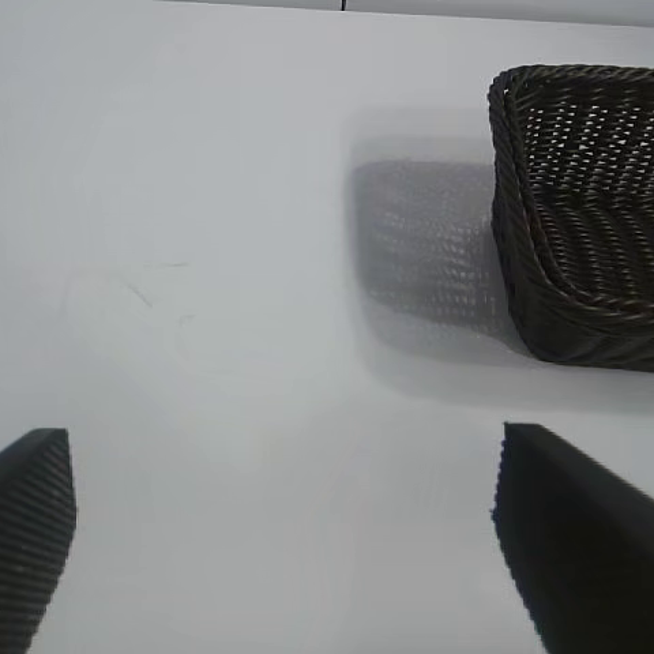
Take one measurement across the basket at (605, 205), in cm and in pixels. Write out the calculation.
True span ≈ 19.1 cm
Opposite edges: (604, 67), (604, 365)
Apparent span = 365 - 67 = 298 px
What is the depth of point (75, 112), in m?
0.555
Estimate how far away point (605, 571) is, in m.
0.097
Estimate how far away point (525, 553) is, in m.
0.118
